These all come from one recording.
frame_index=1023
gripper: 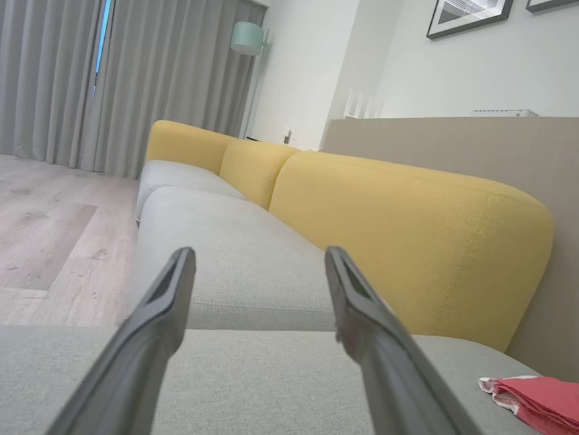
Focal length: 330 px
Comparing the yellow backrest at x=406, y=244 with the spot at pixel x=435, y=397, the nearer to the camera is the spot at pixel x=435, y=397.
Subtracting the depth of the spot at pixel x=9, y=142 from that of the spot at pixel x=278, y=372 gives -2.43 metres.
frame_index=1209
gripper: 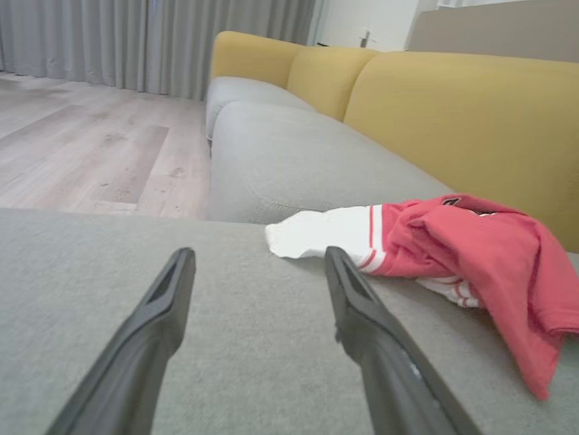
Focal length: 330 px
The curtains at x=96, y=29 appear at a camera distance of 2.88 metres.
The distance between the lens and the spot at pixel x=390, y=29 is 1.90 metres.
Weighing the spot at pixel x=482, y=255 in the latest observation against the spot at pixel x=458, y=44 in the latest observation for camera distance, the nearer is the spot at pixel x=482, y=255 in the latest observation.
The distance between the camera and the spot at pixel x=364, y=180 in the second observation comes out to 0.70 metres.
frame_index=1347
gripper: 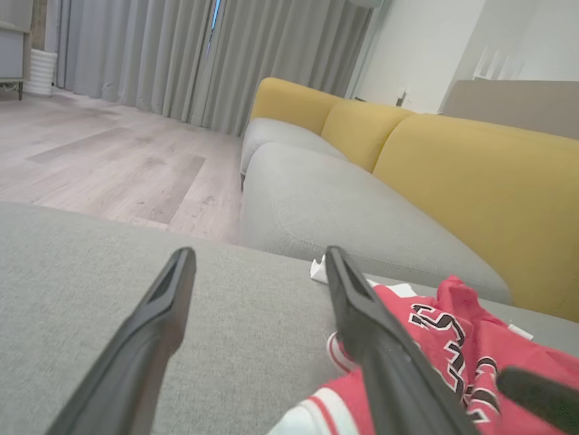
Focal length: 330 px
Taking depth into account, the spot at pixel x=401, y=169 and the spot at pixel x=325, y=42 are 2.47 metres apart.
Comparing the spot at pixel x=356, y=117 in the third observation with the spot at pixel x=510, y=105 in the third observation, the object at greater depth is the spot at pixel x=356, y=117 in the third observation.
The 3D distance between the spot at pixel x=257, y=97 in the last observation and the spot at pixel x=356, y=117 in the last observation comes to 1.01 metres.
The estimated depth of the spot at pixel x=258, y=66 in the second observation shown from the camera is 2.57 metres.
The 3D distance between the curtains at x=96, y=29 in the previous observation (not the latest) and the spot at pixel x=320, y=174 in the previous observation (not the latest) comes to 3.29 metres.
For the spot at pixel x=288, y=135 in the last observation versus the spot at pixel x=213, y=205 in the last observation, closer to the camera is the spot at pixel x=213, y=205 in the last observation.
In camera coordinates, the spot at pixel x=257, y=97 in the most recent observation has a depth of 2.76 metres.
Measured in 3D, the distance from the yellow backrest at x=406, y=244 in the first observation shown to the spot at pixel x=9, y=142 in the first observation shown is 3.54 metres.
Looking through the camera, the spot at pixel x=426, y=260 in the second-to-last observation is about 0.31 metres away.
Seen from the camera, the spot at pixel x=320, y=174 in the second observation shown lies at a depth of 0.68 metres.
